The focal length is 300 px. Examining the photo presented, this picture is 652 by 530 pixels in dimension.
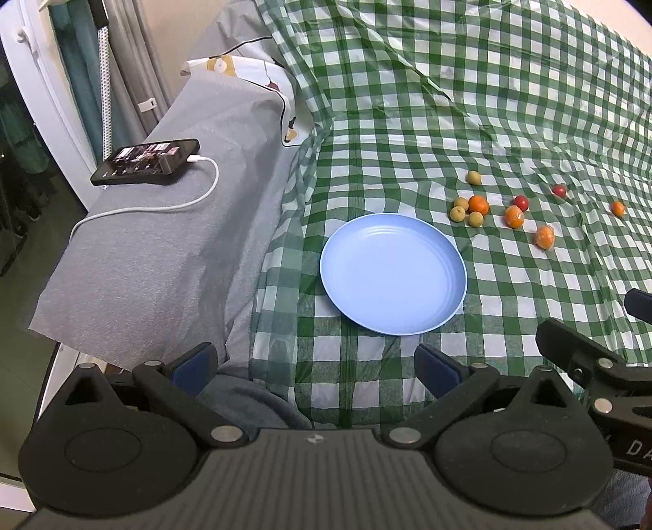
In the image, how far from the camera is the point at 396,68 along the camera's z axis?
545mm

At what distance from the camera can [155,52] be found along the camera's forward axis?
691 mm

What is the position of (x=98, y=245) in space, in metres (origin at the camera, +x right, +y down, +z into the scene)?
(-0.228, -0.027, 0.256)

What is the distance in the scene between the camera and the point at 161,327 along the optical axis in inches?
9.88

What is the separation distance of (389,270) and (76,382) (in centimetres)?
38.2

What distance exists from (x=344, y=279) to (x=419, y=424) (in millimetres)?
335

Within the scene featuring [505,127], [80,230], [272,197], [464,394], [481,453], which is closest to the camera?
[481,453]

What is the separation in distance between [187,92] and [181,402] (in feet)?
1.75

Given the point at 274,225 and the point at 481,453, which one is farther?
the point at 274,225

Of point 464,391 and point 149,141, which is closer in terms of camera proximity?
point 464,391

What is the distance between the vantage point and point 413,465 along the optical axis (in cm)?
4.9

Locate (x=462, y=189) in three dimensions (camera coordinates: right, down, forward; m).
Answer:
(0.271, -0.153, 0.506)

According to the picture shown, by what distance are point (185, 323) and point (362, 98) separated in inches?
23.49

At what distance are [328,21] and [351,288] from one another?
572 millimetres

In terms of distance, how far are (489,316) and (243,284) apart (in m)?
0.34

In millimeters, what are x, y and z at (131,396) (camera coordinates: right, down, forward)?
(-61, 41, 79)

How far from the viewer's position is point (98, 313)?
8.67 inches

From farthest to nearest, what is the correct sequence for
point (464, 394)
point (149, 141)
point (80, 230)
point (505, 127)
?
point (505, 127), point (149, 141), point (80, 230), point (464, 394)

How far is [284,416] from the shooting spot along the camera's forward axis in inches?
11.77

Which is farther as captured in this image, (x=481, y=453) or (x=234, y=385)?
(x=234, y=385)

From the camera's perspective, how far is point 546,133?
22.28 inches

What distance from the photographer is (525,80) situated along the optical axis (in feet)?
1.63

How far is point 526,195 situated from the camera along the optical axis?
1.589 feet
